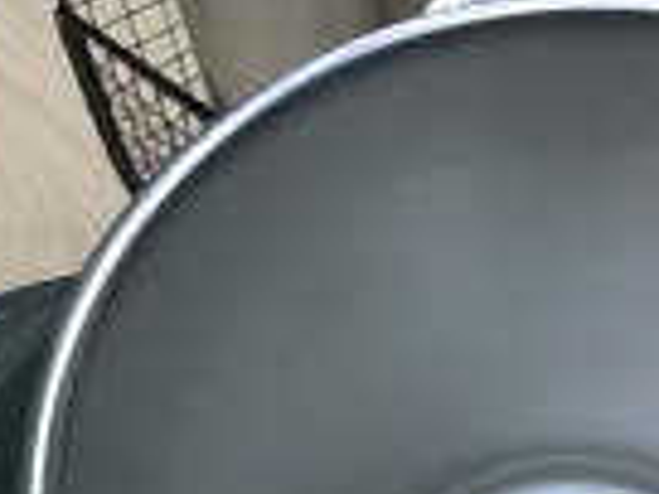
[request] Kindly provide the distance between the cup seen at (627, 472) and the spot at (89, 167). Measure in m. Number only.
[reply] 0.370
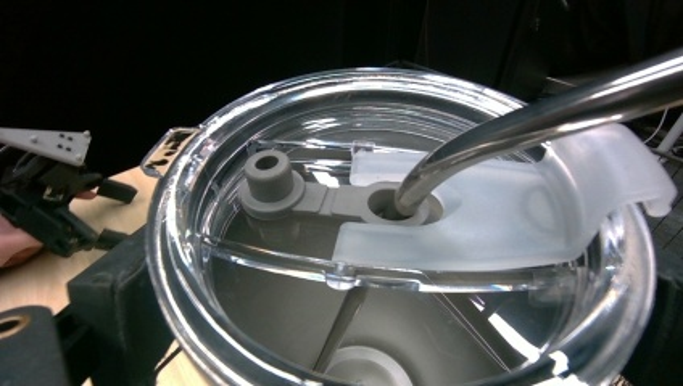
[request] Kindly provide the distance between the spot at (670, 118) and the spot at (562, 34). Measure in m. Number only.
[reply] 0.586
